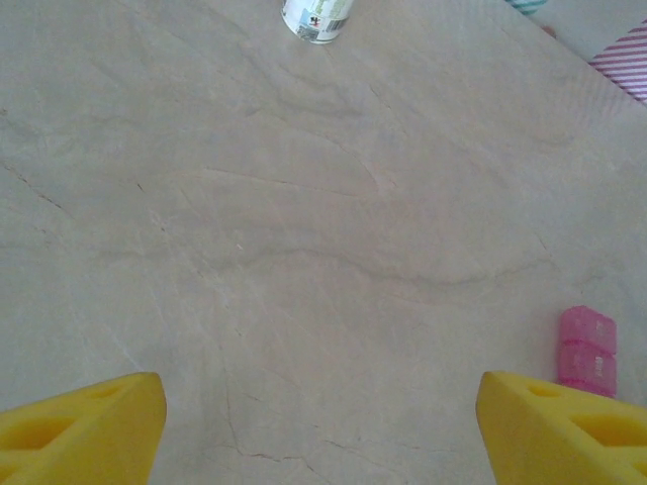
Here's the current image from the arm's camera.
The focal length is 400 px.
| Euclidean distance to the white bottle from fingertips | 26.7 centimeters |
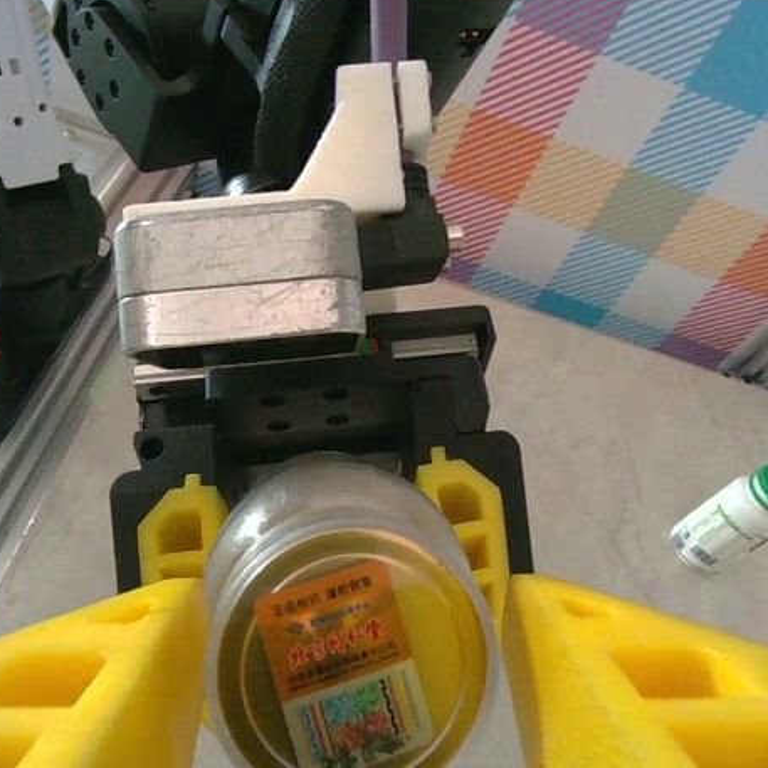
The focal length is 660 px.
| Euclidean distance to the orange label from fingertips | 0.6 centimeters |
